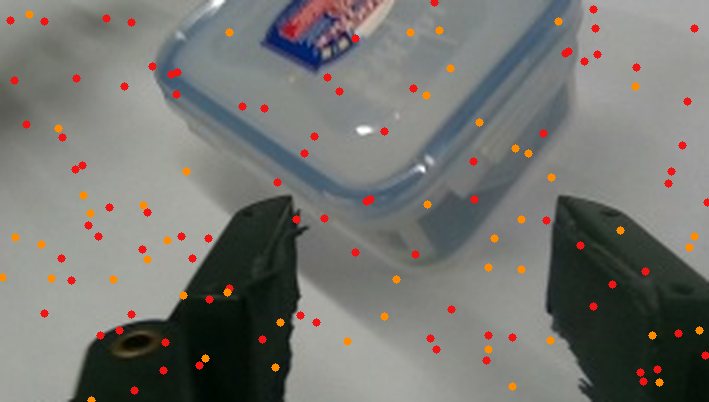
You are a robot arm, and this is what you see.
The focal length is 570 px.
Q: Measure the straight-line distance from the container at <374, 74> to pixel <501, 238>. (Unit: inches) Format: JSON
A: {"result_in": 2.5}
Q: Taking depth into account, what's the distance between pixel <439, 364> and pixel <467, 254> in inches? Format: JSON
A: {"result_in": 1.3}
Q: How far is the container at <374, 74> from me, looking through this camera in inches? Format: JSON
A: {"result_in": 5.9}
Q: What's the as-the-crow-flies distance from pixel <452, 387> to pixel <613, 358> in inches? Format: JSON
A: {"result_in": 3.2}
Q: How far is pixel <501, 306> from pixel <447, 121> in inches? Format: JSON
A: {"result_in": 2.3}
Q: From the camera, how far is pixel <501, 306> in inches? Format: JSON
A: {"result_in": 6.2}
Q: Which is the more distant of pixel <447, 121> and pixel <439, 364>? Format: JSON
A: {"result": "pixel <439, 364>"}
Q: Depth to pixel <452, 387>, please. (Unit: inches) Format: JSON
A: {"result_in": 6.0}
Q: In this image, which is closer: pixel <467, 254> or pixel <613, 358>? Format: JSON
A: {"result": "pixel <613, 358>"}
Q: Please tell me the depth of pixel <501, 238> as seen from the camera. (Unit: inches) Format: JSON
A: {"result_in": 6.7}
